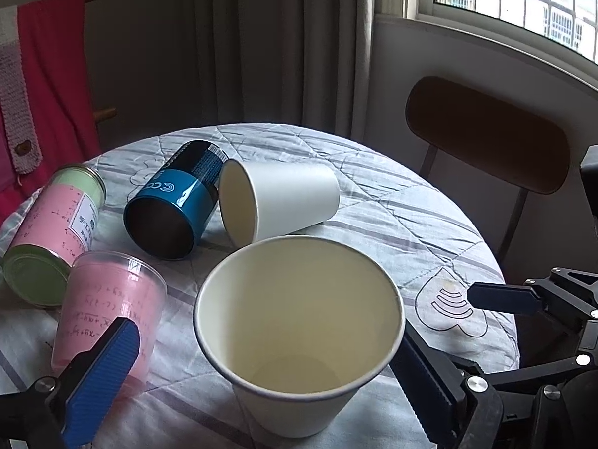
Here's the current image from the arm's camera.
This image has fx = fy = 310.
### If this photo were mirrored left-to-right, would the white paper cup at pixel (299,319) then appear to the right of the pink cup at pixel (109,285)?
no

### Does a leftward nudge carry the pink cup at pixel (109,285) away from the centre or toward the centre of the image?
away from the centre

